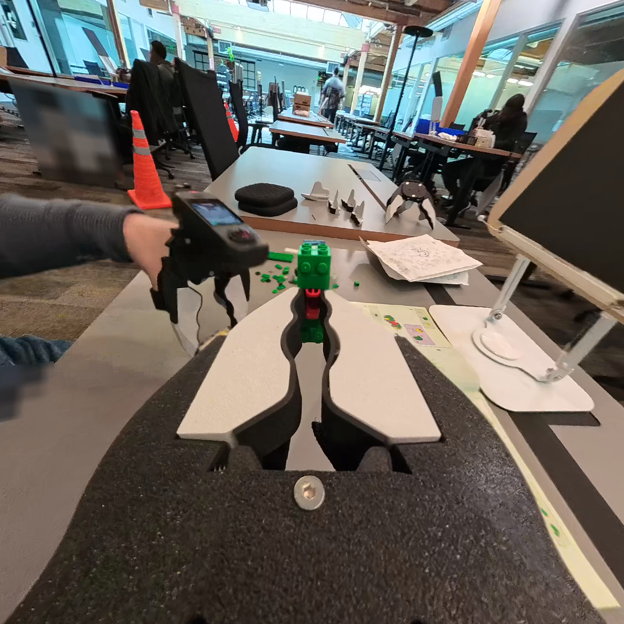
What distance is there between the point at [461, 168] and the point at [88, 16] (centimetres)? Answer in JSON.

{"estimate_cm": 669.4}

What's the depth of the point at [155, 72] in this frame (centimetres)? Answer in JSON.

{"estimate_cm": 254.8}

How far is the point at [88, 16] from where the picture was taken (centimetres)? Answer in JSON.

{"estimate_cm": 450.2}

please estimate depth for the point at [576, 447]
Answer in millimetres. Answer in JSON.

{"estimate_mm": 315}

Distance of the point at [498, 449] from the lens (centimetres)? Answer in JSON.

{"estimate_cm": 6.1}

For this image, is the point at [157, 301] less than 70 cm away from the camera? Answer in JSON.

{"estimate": true}

